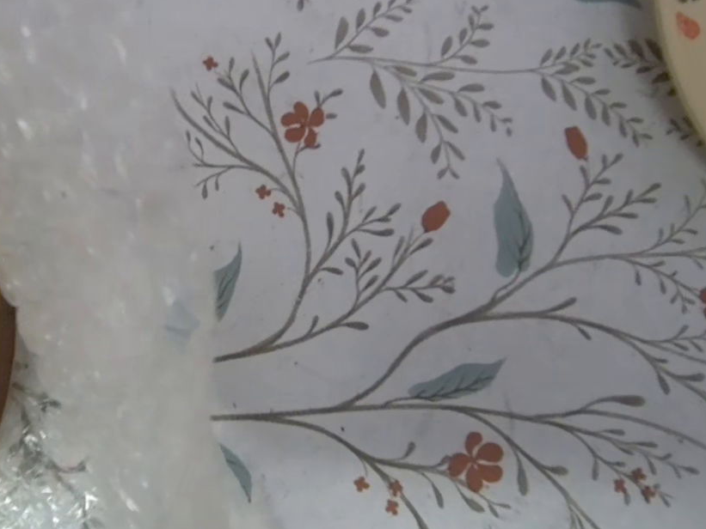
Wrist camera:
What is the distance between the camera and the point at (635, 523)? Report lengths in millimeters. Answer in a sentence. In this image, the depth of the point at (635, 523) is roughly 194 mm.
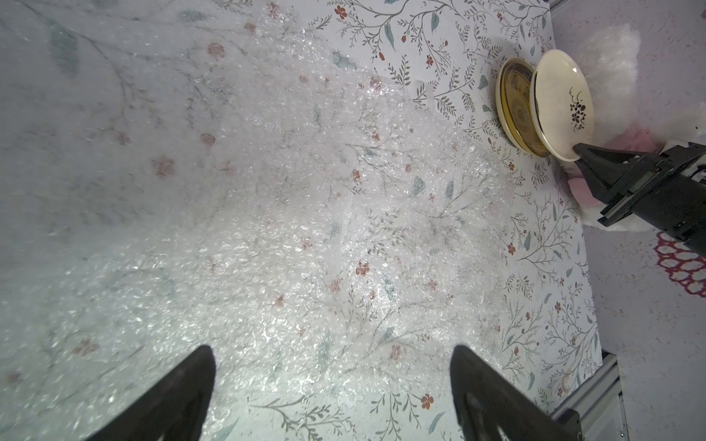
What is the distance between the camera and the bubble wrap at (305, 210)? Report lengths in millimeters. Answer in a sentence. In this image, the depth of the bubble wrap at (305, 210) is roughly 231 mm.
